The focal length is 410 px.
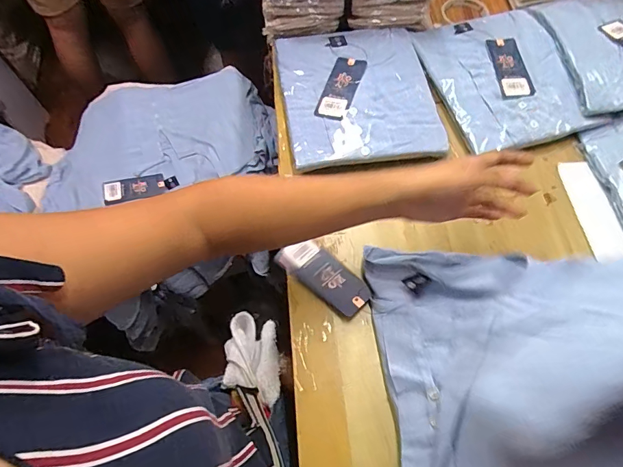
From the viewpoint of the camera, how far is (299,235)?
38.6 cm

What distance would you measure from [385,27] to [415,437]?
1.925ft

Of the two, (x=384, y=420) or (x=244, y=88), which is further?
(x=244, y=88)

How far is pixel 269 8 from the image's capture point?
0.611 m

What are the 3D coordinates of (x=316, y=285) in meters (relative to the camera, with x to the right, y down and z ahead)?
(0.006, 0.060, 0.467)

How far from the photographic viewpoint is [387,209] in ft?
1.243

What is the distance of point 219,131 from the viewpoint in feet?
2.764

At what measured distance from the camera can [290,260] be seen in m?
0.484

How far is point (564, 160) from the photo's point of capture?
54.6 centimetres

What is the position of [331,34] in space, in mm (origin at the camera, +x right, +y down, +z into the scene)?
(32, -314, 640)

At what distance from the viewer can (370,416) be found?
1.350 ft

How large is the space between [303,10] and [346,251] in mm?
385

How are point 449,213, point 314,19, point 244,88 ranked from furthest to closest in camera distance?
point 244,88, point 314,19, point 449,213

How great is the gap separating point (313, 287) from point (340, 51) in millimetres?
373

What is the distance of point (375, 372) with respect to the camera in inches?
17.06

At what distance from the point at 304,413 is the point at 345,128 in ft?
1.159

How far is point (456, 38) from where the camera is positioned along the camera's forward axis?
2.058 ft

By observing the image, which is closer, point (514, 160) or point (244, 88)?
point (514, 160)

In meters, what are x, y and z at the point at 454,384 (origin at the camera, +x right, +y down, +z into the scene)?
(0.126, 0.133, 0.353)

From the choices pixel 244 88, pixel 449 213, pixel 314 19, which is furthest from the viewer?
pixel 244 88

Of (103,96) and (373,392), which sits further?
(103,96)

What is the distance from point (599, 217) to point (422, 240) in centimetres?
24.1

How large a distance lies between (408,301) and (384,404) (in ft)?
0.357
